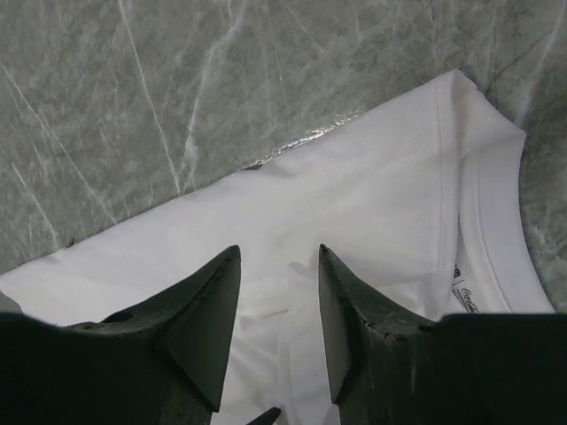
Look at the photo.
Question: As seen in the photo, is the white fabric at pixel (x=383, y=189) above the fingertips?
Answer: Yes.

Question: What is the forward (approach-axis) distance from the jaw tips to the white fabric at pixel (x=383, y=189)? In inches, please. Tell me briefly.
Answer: About 2.6 inches along the axis.

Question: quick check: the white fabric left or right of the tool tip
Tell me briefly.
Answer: Confirmed: right.

